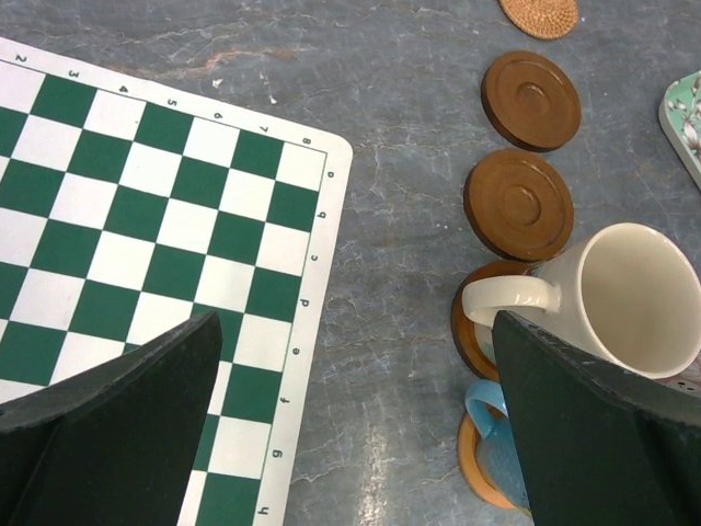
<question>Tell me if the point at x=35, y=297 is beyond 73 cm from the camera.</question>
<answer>Nope</answer>
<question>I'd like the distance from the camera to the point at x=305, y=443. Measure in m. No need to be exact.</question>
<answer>It's about 0.34 m away.</answer>
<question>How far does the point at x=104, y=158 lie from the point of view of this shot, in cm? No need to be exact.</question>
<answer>Close to 36 cm.</answer>
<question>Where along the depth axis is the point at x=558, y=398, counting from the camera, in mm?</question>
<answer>Roughly 100 mm from the viewpoint.</answer>
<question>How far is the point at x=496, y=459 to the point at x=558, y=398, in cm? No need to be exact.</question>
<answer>Straight line: 25 cm.</answer>
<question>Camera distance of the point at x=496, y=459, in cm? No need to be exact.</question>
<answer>It's about 32 cm away.</answer>
